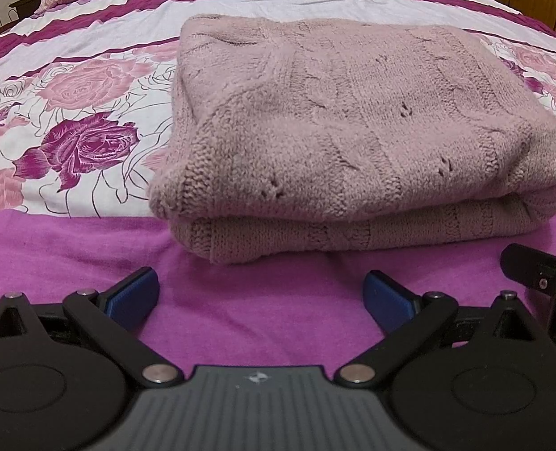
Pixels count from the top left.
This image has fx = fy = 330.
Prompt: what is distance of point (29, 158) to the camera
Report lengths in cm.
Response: 18.0 cm.

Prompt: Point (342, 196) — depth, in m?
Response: 0.122 m.

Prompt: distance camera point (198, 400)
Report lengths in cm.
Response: 5.4 cm.

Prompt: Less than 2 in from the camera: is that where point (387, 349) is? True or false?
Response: False.

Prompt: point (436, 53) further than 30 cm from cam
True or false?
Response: False.

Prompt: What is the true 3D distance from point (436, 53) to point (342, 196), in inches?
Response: 4.9 in.

